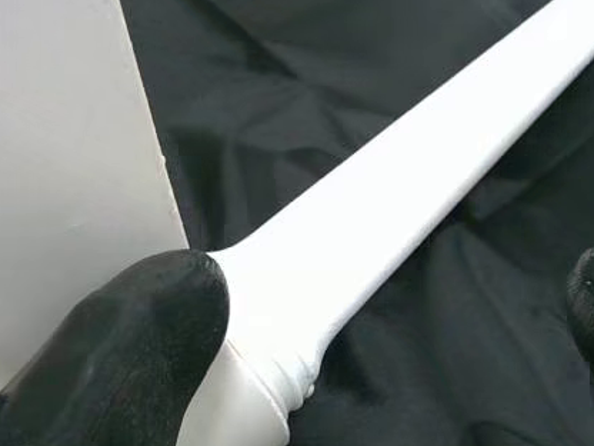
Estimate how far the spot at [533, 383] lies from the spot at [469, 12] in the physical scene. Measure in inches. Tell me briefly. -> Just about 6.5 inches.
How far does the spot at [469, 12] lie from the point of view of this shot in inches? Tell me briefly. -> 9.5 inches from the camera.
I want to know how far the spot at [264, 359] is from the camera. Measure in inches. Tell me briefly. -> That's 4.4 inches.
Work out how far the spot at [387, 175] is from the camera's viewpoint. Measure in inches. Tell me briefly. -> I'd say 5.8 inches.
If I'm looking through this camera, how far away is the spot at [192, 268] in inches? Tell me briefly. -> The depth is 3.3 inches.
